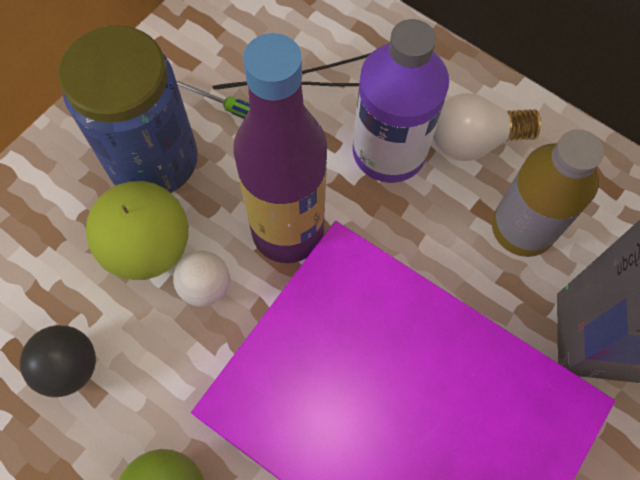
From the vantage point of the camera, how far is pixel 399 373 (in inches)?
19.70

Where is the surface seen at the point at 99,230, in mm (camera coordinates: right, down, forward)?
(-159, -7, 498)

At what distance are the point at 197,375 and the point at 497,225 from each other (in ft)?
0.87

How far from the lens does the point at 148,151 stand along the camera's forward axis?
50.5 centimetres

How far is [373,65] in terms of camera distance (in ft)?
1.60

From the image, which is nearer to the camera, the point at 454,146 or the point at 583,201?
the point at 583,201

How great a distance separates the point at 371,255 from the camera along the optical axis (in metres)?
0.53

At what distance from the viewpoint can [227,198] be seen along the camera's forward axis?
0.58 metres

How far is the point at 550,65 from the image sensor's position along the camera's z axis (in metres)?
0.95

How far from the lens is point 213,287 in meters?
0.51

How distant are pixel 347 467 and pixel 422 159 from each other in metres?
0.25

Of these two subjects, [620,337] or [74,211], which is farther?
[74,211]

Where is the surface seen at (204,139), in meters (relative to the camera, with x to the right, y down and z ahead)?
(-0.100, -0.087, 0.599)

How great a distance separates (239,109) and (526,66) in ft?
1.79

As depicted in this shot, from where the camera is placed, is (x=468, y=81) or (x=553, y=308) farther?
(x=468, y=81)

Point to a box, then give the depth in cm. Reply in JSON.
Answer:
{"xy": [395, 382], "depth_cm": 49.8}

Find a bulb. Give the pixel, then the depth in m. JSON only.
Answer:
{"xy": [481, 126], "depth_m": 0.547}

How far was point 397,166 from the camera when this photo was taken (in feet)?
1.83

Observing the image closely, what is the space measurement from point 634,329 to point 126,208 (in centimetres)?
34.1
